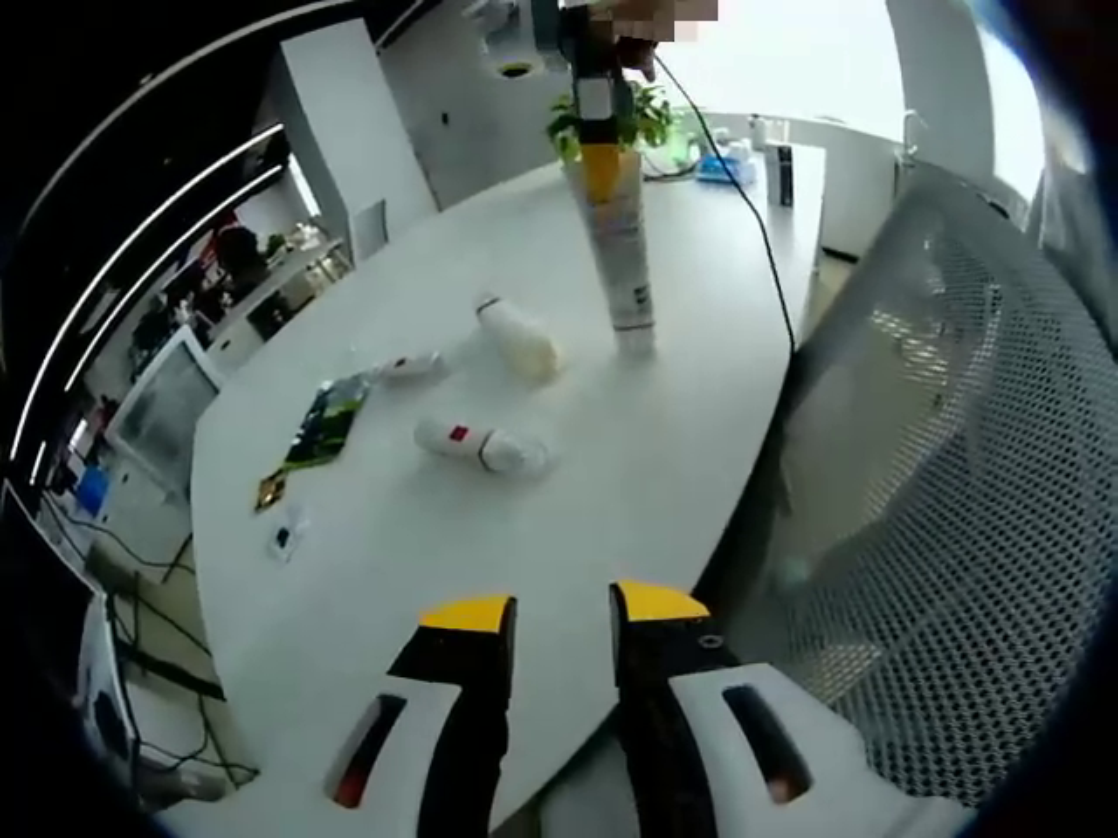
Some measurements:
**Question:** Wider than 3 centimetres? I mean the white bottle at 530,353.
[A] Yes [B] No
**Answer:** A

